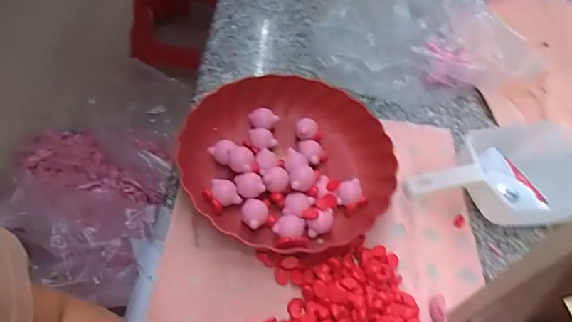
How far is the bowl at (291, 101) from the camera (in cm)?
52.9
